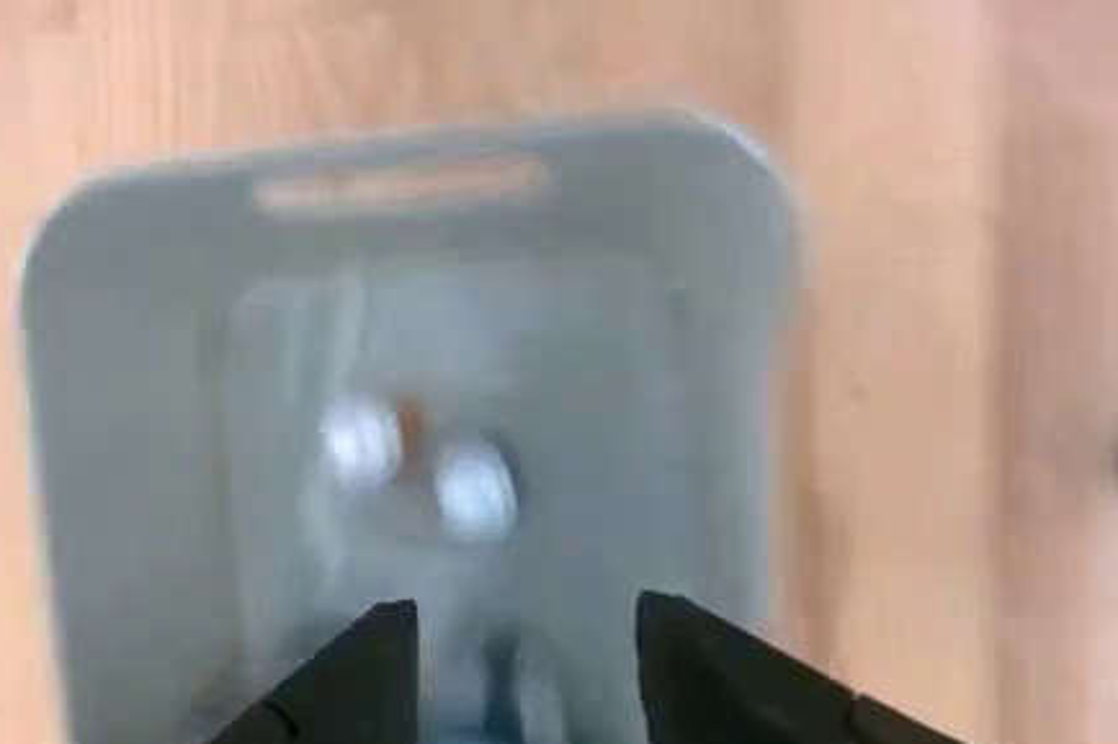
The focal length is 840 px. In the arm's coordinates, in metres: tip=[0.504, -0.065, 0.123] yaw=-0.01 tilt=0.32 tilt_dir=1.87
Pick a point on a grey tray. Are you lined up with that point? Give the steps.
Grey tray: pixel (132, 464)
Where the gripper would land: (526, 521)
Error right in the picture ≈ -0.091 m
Error up in the picture ≈ 0.017 m
Picture right, in the arm's axes = (cos(yaw), sin(yaw)) = (cos(-0.01), sin(-0.01)) = (1.000, -0.010)
Picture up, in the arm's axes = (-sin(yaw), cos(yaw)) = (0.010, 1.000)
Move = error right × picture right + error up × picture up = -0.091 × (1.000, -0.010) + 0.017 × (0.010, 1.000) = (-0.091, 0.018) m
Goal = tip + move = (0.504, -0.065) + (-0.091, 0.018) = (0.413, -0.047) m
Length of the move = √((-0.091)² + 0.018²) = 0.093 m
Lined up (within 0.02 m)? 0.093 ≥ 0.02, so no
